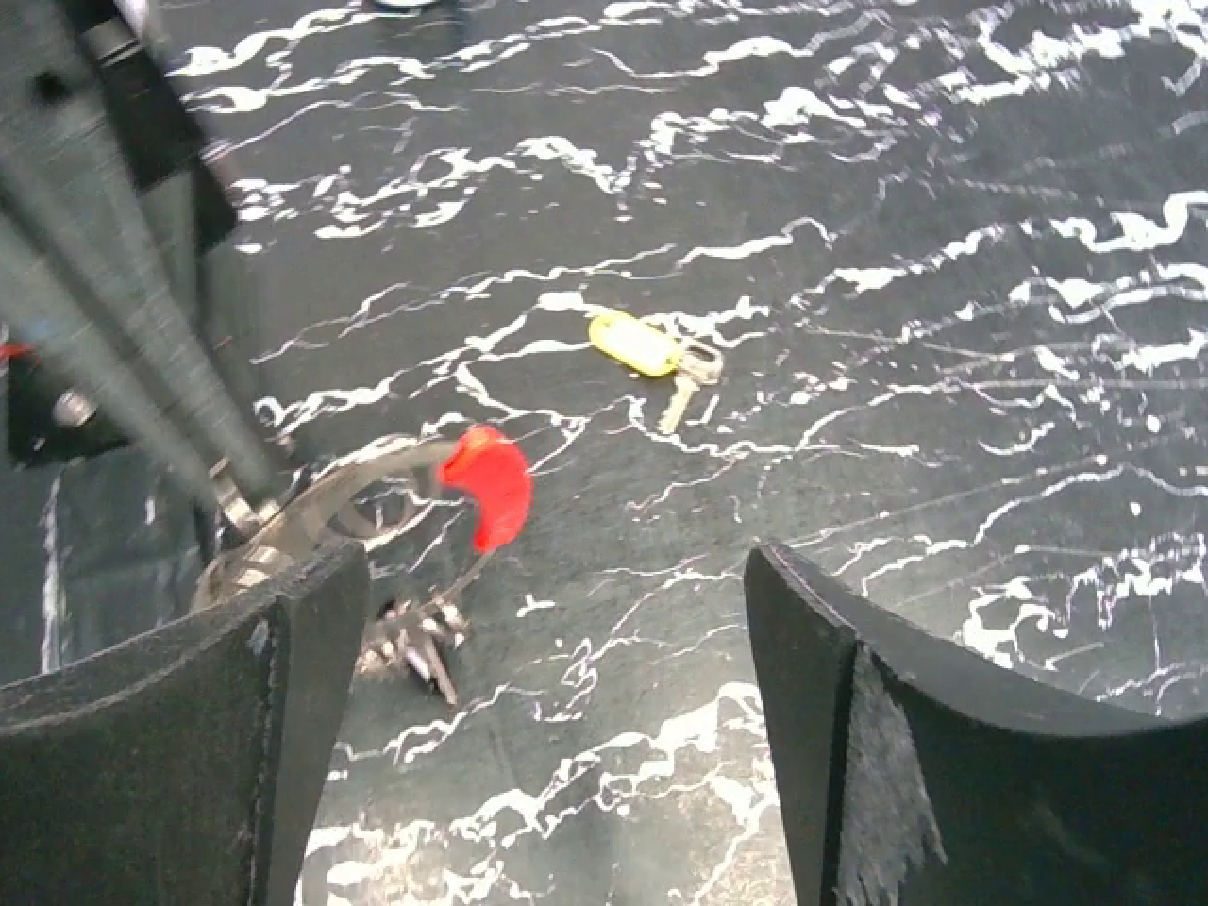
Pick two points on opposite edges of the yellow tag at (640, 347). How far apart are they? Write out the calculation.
Physical size ≈ 4.9 cm
Edge pixels: (592, 323), (676, 365)
Size in pixels = √((676 − 592)² + (365 − 323)²) = 94 px
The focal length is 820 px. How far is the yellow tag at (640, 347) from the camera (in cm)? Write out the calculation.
Distance from the camera = focal length × physical size / size in pixels = 820 × 4.9 / 94 = 42.7 cm
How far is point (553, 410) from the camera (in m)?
0.399
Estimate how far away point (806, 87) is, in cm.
48.6
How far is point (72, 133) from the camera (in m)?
0.139
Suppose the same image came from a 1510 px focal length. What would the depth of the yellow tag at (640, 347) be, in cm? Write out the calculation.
Distance from the camera = focal length × physical size / size in pixels = 1510 × 4.9 / 94 = 78.7 cm
